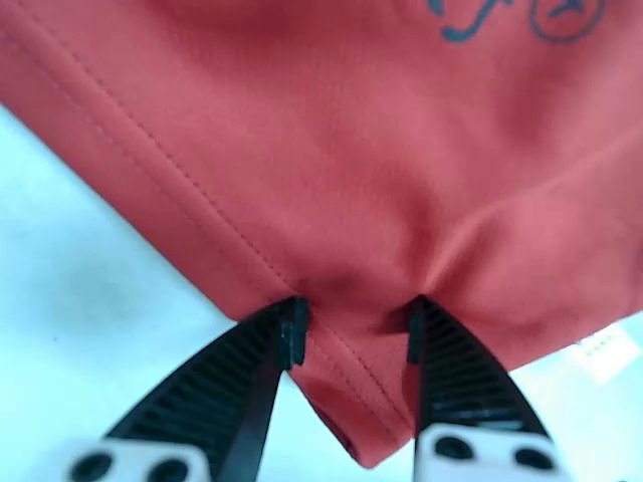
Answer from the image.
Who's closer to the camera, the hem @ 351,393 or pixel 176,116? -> Pixel 176,116.
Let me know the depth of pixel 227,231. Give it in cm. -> 11.9 centimeters.
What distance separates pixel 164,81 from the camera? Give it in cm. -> 10.7 centimeters.
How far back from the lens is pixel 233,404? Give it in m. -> 0.087 meters.
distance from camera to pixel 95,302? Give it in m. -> 0.124 meters.
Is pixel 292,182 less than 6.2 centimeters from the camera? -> No.
